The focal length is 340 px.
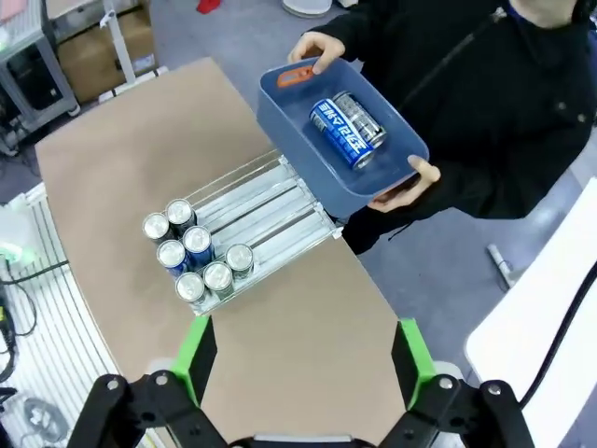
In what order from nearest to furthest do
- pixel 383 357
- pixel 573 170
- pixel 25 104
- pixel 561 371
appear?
pixel 383 357 < pixel 561 371 < pixel 25 104 < pixel 573 170

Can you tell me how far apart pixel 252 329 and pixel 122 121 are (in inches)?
25.49

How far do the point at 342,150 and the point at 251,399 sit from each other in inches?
21.01

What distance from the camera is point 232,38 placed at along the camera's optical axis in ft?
6.77

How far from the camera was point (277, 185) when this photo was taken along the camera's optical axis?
805 mm

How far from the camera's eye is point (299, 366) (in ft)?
2.25

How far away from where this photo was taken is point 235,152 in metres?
0.82

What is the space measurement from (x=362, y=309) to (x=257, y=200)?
35.2 centimetres

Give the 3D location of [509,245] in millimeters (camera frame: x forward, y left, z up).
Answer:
(1954, -1438, -82)

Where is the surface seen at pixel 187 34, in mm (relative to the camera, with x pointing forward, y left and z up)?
(2034, 785, 1429)

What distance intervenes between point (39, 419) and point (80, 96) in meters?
1.87

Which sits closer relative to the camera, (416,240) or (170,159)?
(170,159)

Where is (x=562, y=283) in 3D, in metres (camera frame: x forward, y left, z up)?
(0.872, -0.893, -0.170)

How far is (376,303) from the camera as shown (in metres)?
0.76

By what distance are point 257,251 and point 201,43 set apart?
194.3 cm

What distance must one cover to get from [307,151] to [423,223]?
1.57 metres

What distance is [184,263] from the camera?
0.60 meters

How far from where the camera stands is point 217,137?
2.716 feet

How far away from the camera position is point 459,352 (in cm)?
168.9

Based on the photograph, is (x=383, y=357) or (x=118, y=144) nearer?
(x=383, y=357)

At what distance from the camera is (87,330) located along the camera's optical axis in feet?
2.45

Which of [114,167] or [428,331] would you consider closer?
[114,167]

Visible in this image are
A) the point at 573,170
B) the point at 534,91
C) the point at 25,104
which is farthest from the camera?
the point at 573,170
